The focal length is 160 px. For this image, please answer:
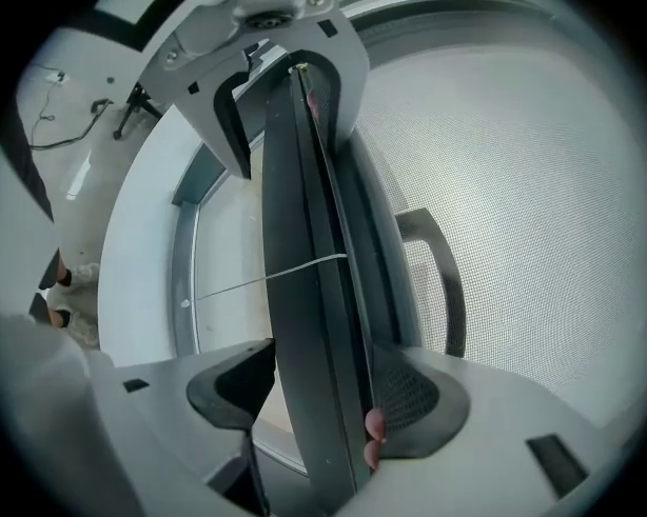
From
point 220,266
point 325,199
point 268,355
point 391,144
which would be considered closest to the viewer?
point 268,355

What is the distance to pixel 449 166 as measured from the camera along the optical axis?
0.138m

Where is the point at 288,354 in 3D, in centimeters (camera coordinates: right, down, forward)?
(-3.3, 9.1, 13.4)

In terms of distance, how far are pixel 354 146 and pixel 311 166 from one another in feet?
0.146

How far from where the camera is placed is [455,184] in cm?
13.3

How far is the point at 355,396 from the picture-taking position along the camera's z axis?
0.102 metres

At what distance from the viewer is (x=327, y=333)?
0.390 ft

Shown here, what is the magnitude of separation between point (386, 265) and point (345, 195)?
67 mm

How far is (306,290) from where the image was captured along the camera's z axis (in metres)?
0.133

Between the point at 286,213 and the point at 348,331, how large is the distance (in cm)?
12.2

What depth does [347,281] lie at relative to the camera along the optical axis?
118 mm

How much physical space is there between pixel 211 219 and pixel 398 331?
0.563 m

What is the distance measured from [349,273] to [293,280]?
0.052 metres

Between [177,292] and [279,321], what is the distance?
520mm

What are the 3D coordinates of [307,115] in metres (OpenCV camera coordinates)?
(-0.019, -0.170, 0.152)

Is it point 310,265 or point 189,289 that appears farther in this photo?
point 189,289

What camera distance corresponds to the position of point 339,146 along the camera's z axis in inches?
5.17

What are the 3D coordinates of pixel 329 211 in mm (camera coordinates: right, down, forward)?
(5, -39, 129)

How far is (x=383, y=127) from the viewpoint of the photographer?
0.184 metres

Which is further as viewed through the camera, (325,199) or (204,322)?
(204,322)

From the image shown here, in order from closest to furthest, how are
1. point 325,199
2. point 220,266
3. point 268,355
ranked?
point 268,355
point 325,199
point 220,266

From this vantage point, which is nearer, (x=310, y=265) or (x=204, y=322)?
(x=310, y=265)

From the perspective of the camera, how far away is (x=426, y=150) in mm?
153
